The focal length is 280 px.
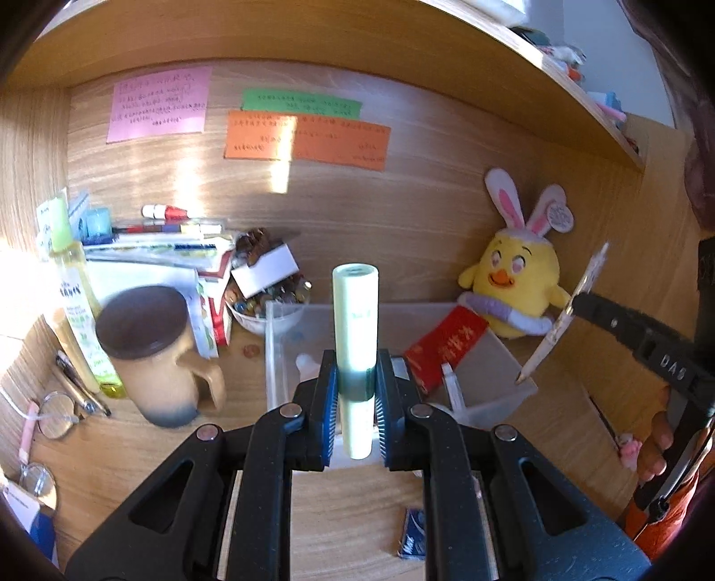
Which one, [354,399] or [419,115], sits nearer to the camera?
[354,399]

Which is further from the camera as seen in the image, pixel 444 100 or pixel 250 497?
pixel 444 100

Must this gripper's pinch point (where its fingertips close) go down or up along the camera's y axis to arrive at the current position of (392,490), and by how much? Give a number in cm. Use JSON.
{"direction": "down", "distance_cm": 14.4}

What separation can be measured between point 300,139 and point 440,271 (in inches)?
12.54

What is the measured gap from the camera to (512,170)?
15.57 inches

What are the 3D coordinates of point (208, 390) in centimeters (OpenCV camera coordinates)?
(-13.6, 9.3, 21.2)

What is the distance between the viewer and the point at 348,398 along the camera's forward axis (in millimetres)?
107

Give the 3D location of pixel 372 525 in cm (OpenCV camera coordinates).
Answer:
(1.2, 19.5, 16.3)

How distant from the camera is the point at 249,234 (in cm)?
32.2

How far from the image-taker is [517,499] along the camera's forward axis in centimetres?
3.9

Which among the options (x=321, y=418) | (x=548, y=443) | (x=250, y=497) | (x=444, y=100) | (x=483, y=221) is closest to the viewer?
(x=250, y=497)

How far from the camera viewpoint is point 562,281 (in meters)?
0.382

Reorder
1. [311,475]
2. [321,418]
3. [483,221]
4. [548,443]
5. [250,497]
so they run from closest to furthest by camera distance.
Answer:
[250,497], [321,418], [311,475], [548,443], [483,221]

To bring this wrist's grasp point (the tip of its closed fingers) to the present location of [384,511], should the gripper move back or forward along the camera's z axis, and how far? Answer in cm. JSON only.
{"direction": "forward", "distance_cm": 4.6}

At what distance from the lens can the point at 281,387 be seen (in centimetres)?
25.9

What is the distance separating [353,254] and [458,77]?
0.923ft

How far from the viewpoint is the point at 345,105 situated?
28.6cm

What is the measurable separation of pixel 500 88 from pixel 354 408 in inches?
12.18

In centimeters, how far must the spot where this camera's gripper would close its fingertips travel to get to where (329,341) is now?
19.7

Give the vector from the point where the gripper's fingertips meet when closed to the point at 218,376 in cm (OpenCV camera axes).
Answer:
(-10.5, 3.2, 5.0)

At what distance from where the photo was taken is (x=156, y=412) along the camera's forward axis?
177 millimetres

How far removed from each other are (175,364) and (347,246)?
283 millimetres

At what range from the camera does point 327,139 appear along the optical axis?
0.306m

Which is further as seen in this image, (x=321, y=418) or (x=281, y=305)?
(x=281, y=305)

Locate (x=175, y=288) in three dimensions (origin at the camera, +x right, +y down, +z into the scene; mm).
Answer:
(-163, 0, 208)

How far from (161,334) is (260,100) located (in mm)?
274

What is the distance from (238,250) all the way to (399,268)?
0.827 ft
